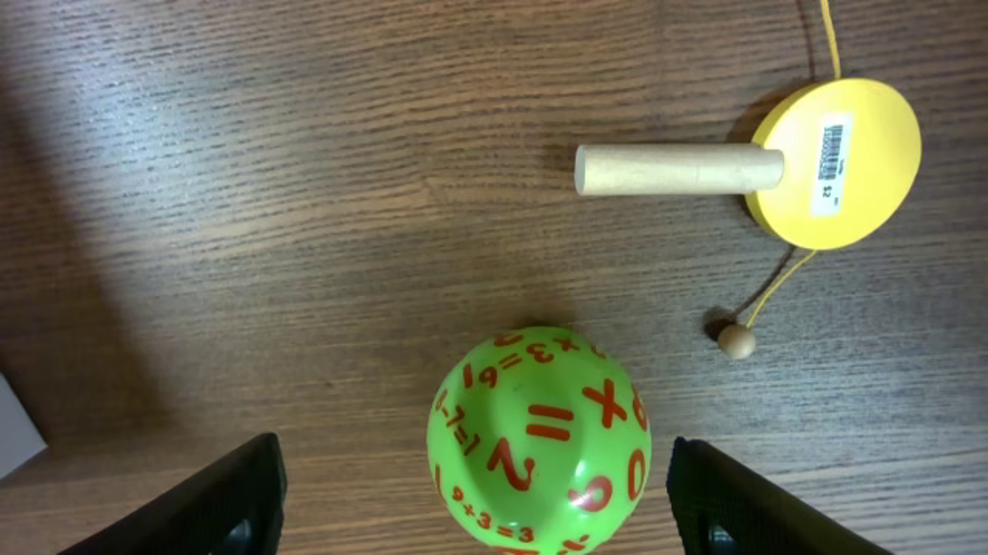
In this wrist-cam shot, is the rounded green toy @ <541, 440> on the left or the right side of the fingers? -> right
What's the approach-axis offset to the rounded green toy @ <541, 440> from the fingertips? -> about 21 mm
